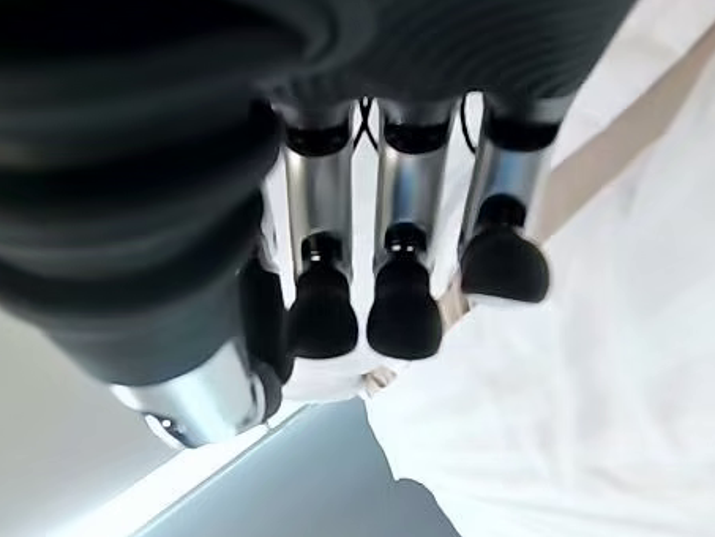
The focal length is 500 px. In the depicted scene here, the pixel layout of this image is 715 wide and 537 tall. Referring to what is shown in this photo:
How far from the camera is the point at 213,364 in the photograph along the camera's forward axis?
10.8 centimetres

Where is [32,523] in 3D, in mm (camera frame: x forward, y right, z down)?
(931, -670, 522)

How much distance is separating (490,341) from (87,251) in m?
0.483

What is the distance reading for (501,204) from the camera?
5.43 inches

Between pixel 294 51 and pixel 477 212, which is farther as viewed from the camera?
pixel 477 212

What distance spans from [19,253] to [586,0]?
8.9 centimetres

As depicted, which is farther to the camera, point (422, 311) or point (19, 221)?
point (422, 311)

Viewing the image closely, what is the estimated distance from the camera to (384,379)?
81.5cm

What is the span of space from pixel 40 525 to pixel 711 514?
1145 mm

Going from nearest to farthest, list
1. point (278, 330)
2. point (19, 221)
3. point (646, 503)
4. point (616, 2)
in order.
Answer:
1. point (19, 221)
2. point (616, 2)
3. point (278, 330)
4. point (646, 503)

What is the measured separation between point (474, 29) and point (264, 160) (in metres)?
0.036

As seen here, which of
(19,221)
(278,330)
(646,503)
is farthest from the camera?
(646,503)

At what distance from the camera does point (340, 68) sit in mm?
80

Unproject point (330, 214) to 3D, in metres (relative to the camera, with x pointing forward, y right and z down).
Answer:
(0.146, -0.008, -0.015)

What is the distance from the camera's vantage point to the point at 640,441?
15.20 inches

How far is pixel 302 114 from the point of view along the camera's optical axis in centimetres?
12.8

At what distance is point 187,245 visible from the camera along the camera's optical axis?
7.8 cm

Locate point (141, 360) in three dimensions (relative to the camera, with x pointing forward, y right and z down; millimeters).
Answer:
(92, -42, 18)

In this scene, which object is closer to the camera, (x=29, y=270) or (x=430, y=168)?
(x=29, y=270)

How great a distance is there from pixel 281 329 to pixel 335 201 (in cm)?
3.9

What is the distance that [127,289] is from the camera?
77 millimetres

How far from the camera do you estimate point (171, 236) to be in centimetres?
7.4

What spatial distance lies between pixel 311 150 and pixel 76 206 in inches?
3.11
